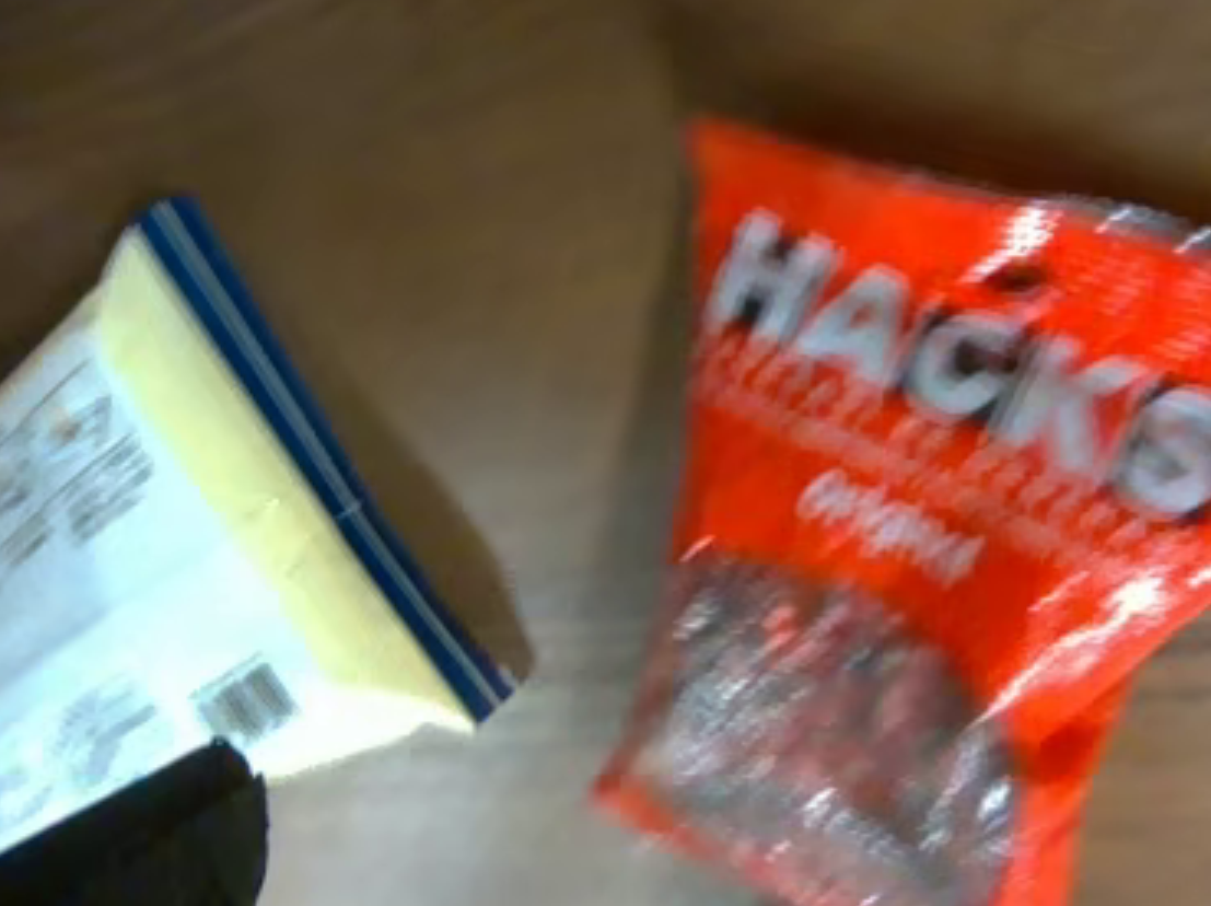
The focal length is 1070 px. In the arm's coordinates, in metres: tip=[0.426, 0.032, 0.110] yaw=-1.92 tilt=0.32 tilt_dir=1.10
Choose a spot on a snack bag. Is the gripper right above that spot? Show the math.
Snack bag: pixel (1035, 415)
Spot straight below the gripper: (941, 443)
Offset right in the picture ≈ 0.014 m
Offset up in the picture ≈ 0.006 m
Picture right, in the arm's axes = (cos(yaw), sin(yaw)) = (cos(-1.92), sin(-1.92)) = (-0.342, -0.940)
Picture up, in the arm's axes = (-sin(yaw), cos(yaw)) = (0.940, -0.342)
Move = offset right × picture right + offset up × picture up = 0.014 × (-0.342, -0.940) + 0.006 × (0.940, -0.342) = (0.001, -0.015) m
Goal = tip + move = (0.426, 0.032) + (0.001, -0.015) = (0.427, 0.017) m
Length of the move = √(0.001² + (-0.015)²) = 0.015 m
Lined up (within 0.02 m)? 0.015 < 0.02, so yes
